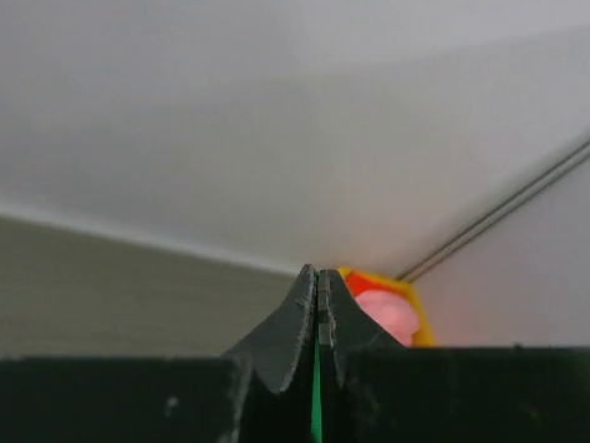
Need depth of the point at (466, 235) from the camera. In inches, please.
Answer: 40.6in.
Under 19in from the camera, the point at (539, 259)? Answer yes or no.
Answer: No.
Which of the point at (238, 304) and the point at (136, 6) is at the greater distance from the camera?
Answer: The point at (238, 304).
